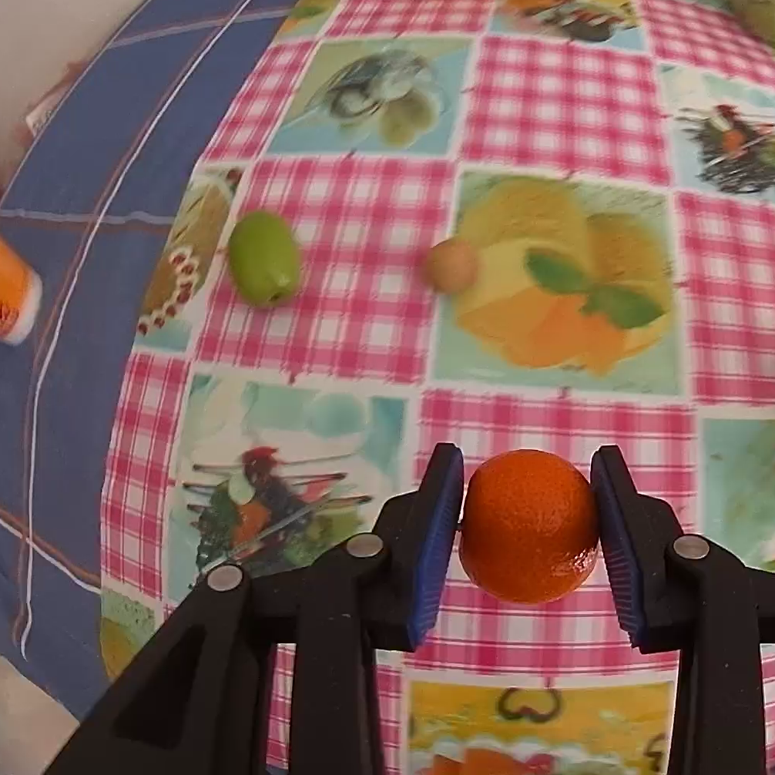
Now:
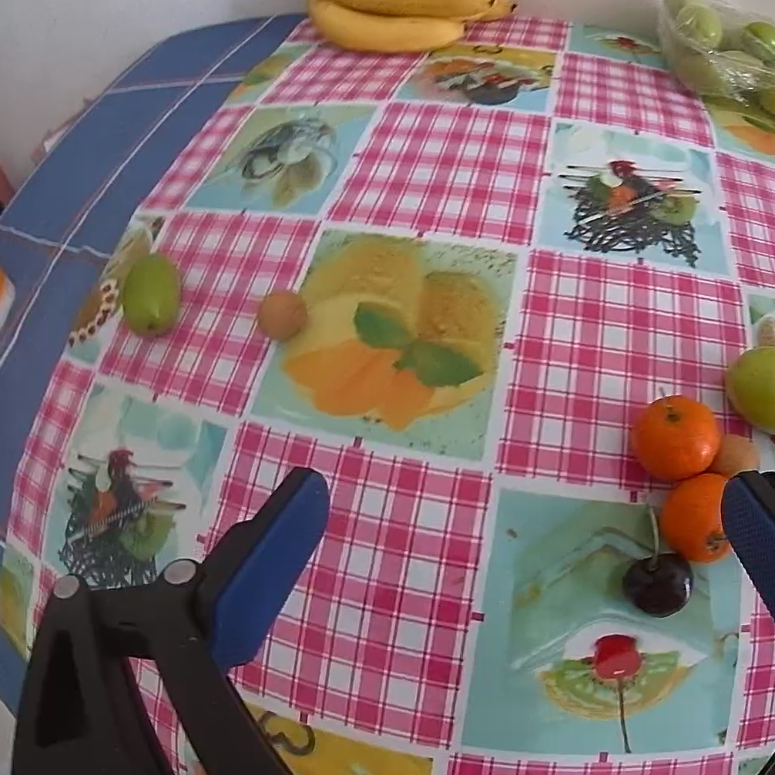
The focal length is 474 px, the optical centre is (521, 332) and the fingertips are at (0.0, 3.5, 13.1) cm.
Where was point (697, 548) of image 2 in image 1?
out of view
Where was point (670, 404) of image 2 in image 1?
out of view
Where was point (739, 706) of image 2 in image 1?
out of view
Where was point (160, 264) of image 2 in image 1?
[266, 220]
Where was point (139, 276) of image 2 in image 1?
[248, 237]
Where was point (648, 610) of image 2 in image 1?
out of view
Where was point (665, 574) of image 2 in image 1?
out of view
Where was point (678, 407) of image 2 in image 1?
out of view
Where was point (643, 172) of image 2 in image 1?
[744, 116]
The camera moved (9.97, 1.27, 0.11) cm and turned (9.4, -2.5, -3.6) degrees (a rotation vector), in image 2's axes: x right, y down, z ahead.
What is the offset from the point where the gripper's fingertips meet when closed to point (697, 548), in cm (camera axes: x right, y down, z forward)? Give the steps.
Match in image 1: out of view, so can't triangulate
Depth ≈ 16.3 cm
Right of the camera ≈ 6.9 cm
Down from the camera ≈ 8.4 cm
Offset = (right, down, depth) − fingertips = (6.9, 8.4, 16.3) − (0.0, 3.5, 13.1) = (6.9, 4.9, 3.2) cm
Would closing now pinch that exact spot? no
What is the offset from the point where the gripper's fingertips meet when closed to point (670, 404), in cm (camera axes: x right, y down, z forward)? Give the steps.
Match in image 1: out of view, so can't triangulate
Depth ≈ 19.0 cm
Right of the camera ≈ 6.2 cm
Down from the camera ≈ 3.0 cm
Offset = (right, down, depth) − fingertips = (6.2, 3.0, 19.0) − (0.0, 3.5, 13.1) = (6.2, -0.5, 5.9) cm
Would closing now pinch that exact spot? no
